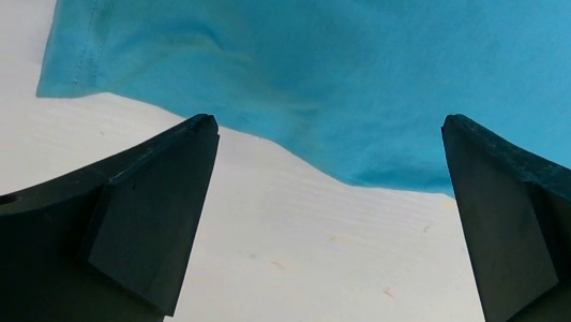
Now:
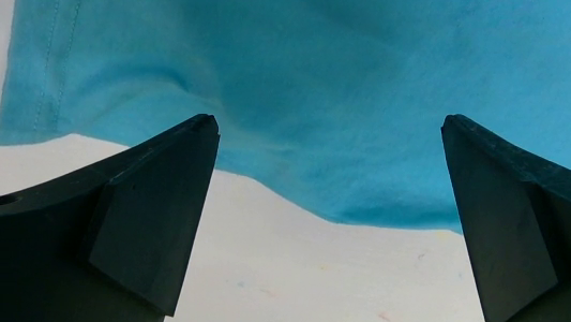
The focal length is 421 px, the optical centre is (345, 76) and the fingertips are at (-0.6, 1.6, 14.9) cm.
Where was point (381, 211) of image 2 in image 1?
[394, 175]
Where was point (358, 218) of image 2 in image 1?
[372, 180]
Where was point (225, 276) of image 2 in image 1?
[238, 246]
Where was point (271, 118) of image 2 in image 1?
[297, 78]
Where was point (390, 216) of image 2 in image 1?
[402, 179]
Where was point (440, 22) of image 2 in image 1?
out of view
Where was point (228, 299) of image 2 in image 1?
[239, 273]
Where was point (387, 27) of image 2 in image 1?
out of view
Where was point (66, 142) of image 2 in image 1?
[101, 99]
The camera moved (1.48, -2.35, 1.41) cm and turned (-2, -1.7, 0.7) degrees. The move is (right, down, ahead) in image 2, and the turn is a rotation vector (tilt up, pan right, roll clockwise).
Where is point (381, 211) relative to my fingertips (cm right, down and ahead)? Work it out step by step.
In image 1: (394, 175)
Lens distortion: small
Corrected for the turn = (394, 175) rotated by (2, 1.7, -0.7) degrees = (407, 159)
Parallax in y = 159 - 211 = -52 px
Pixels from centre = 159 - 76 = 83 px
Depth = (focal length * move down - pixels from centre * move ahead) / parallax = (421 * (-2.35) - 83 * 1.41) / (-52) = (-989.35 - 117.03) / (-52) = -1106.38 / (-52) = 21.3 cm
Right of the camera = (x - centre x) * depth / focal length = (381 - 345) * 21.3 / 421 = 1.8 cm
Down from the camera = (y - centre y) * depth / focal length = (211 - 76) * 21.3 / 421 = 6.8 cm
Offset = (right, down, depth) - fingertips = (1.8, 6.8, 21.3) - (-0.6, 1.6, 14.9) = (2.4, 5.2, 6.4) cm
If I closed now, would that point be between the fingertips? no
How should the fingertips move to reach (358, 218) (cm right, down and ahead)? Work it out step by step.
In image 1: (372, 180)
Lens distortion: small
Corrected for the turn = (372, 180) rotated by (2, 1.7, -0.7) degrees = (385, 164)
Parallax in y = 164 - 218 = -54 px
Pixels from centre = 164 - 76 = 88 px
Depth = (focal length * move down - pixels from centre * move ahead) / parallax = (421 * (-2.35) - 88 * 1.41) / (-54) = (-989.35 - 124.08) / (-54) = -1113.43 / (-54) = 20.6 cm
Right of the camera = (x - centre x) * depth / focal length = (358 - 345) * 20.6 / 421 = 0.6 cm
Down from the camera = (y - centre y) * depth / focal length = (218 - 76) * 20.6 / 421 = 6.9 cm
Offset = (right, down, depth) - fingertips = (0.6, 6.9, 20.6) - (-0.6, 1.6, 14.9) = (1.2, 5.3, 5.7) cm
If I closed now, would that point be between the fingertips? no
